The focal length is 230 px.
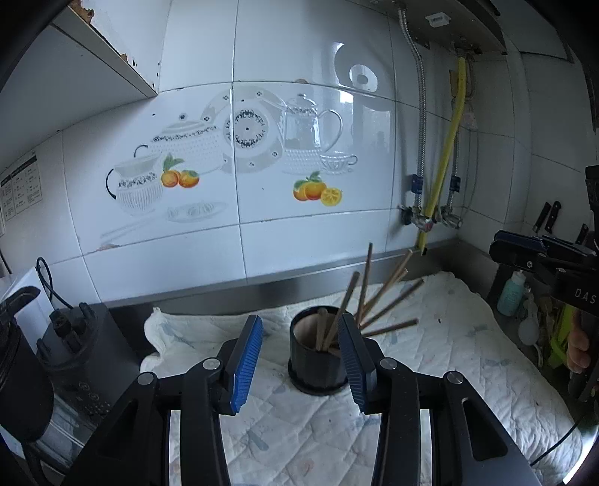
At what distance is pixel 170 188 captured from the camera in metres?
0.320

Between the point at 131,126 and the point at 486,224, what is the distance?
87.5 cm

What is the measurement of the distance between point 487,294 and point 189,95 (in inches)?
34.00

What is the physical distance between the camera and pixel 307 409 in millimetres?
300

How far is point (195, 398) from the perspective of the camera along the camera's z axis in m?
0.057

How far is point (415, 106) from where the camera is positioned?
0.394m

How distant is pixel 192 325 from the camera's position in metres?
0.398

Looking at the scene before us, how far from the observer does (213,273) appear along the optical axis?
41.4 centimetres

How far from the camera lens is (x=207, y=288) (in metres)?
0.405

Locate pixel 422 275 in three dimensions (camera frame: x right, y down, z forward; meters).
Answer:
(0.349, 0.045, 0.591)

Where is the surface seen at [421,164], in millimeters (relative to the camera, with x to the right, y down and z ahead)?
(266, -209, 420)

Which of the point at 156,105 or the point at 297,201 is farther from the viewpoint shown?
the point at 297,201

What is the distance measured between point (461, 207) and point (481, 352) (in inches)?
17.90

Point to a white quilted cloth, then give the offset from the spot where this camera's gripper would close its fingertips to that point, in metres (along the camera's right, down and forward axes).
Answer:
[449, 355], offset (0.305, 0.160, 0.235)

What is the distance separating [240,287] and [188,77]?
1.275 ft

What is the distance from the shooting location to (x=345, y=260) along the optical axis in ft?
1.646

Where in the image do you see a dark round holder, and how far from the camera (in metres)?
[316, 359], 0.291 metres

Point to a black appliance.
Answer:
(86, 348)

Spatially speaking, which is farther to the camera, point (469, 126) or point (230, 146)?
point (469, 126)
